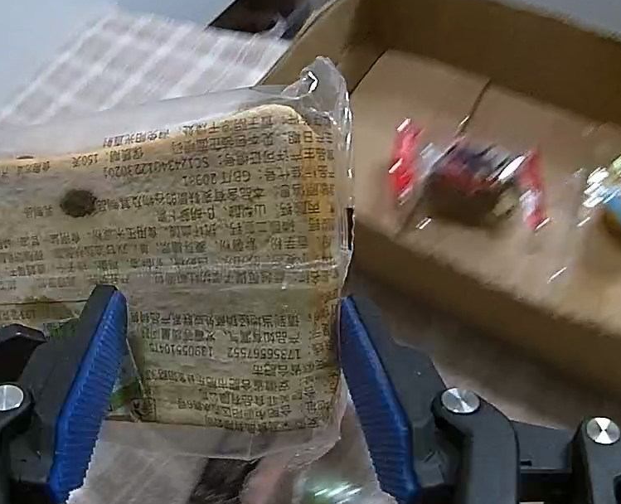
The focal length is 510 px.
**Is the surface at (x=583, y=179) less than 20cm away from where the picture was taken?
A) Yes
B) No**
B

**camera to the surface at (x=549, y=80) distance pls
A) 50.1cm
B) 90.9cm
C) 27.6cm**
C

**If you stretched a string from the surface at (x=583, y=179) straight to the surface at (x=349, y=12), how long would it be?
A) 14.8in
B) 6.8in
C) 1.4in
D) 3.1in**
B

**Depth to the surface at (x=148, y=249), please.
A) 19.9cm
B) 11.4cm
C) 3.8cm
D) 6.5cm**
B

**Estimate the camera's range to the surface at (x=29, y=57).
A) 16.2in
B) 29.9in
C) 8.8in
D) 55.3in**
A

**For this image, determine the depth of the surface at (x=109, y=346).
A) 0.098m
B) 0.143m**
A

